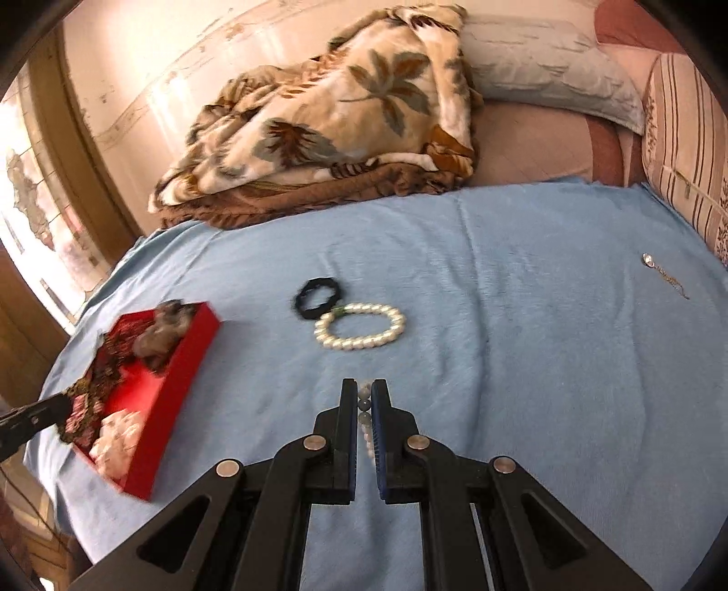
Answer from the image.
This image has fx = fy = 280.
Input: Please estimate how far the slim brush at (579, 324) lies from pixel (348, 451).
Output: No slim brush in view, so I can't say.
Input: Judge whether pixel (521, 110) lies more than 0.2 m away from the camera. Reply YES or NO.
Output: YES
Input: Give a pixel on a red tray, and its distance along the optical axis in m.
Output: (178, 378), 0.235 m
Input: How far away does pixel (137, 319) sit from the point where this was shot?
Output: It's roughly 0.335 m from the lens.
